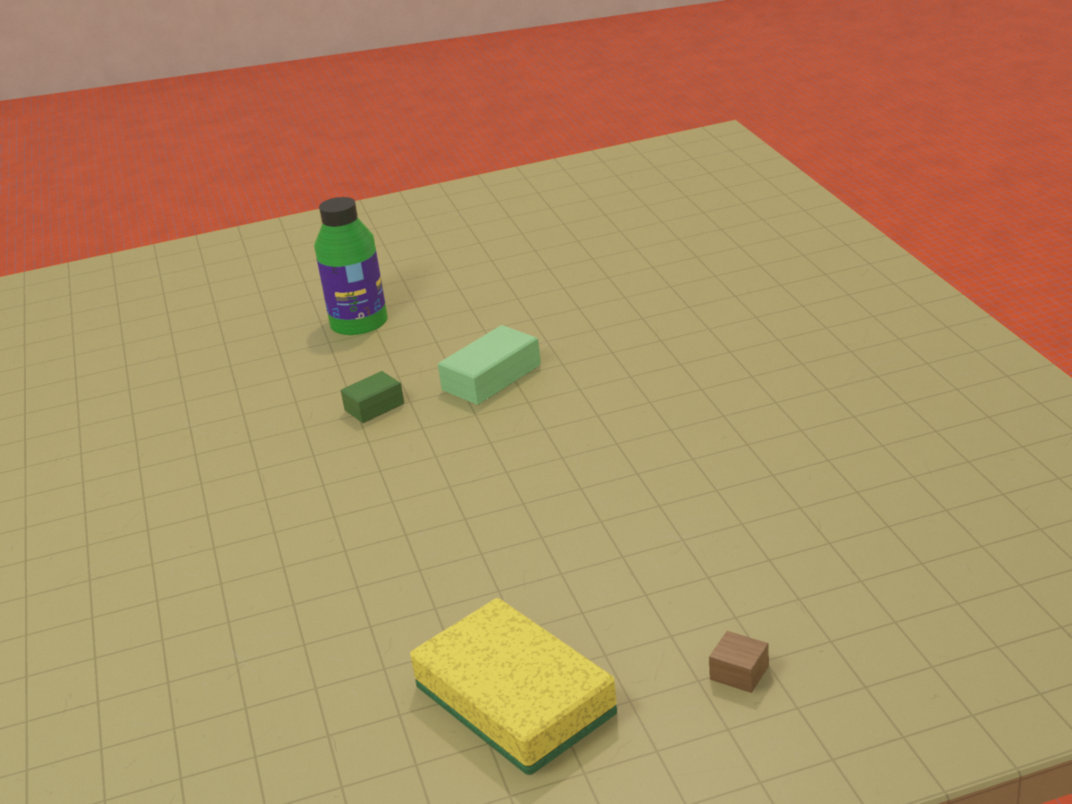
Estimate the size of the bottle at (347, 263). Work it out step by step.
Actual span ≈ 11.5 cm
Endpoints: (335, 197), (361, 333)
Span in pixels = sqrt((361 - 335)^2 + (333 - 197)^2) = 138 px
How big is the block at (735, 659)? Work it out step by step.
Actual span ≈ 3.1 cm
Endpoints: (712, 652), (765, 669)
Span in pixels = sqrt((765 - 712)^2 + (669 - 652)^2) = 56 px
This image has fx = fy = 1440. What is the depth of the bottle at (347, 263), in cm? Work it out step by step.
Distance = focal length * actual span / span in pixels = 1440 * 11.5 / 138 = 120.0 cm
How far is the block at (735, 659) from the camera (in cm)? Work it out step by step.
Distance = focal length * actual span / span in pixels = 1440 * 3.1 / 56 = 79.7 cm
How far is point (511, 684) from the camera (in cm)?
79.0
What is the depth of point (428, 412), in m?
1.093
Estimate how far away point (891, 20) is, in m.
3.843
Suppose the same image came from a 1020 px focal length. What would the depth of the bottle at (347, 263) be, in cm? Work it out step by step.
Distance = focal length * actual span / span in pixels = 1020 * 11.5 / 138 = 85.0 cm
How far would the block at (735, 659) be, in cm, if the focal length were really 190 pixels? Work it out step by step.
Distance = focal length * actual span / span in pixels = 190 * 3.1 / 56 = 10.5 cm
